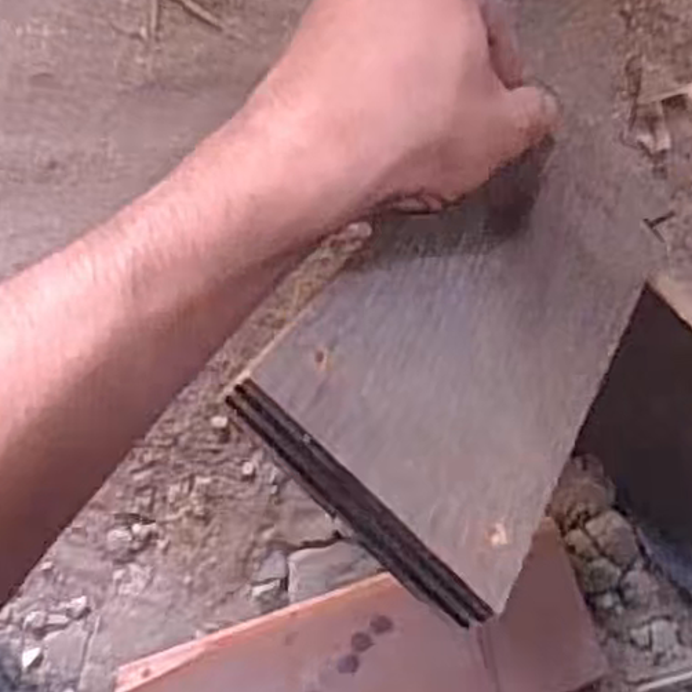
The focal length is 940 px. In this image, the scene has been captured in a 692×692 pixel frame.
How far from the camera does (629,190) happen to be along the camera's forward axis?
0.363 metres

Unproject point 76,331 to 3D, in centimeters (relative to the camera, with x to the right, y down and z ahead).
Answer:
(-5.7, -0.4, 20.6)

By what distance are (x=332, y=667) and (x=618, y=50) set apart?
0.307 meters

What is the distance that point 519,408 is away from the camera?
0.260 metres

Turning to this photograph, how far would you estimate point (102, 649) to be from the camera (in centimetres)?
46.4

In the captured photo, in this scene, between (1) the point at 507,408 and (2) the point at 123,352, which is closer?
(2) the point at 123,352

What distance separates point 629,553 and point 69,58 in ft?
1.129

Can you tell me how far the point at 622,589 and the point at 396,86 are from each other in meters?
0.296

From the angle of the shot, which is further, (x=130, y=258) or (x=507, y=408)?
(x=507, y=408)

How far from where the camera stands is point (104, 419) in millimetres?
213

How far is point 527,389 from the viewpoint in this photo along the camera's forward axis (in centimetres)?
26.7

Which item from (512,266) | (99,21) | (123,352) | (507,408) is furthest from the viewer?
(99,21)

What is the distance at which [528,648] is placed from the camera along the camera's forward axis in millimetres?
431

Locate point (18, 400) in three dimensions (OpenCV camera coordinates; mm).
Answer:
(-67, 11, 199)

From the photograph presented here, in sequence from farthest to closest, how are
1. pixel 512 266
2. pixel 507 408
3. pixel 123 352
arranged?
pixel 512 266
pixel 507 408
pixel 123 352

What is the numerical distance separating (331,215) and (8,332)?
8.1 centimetres

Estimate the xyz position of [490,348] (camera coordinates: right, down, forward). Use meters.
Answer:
(0.041, 0.000, 0.268)

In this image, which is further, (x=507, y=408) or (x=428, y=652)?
(x=428, y=652)

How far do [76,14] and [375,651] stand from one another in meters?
0.316

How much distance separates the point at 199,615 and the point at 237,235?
27.6cm

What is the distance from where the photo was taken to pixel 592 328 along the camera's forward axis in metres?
0.297

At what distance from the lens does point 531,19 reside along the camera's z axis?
1.370 feet

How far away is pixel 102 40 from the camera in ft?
1.393
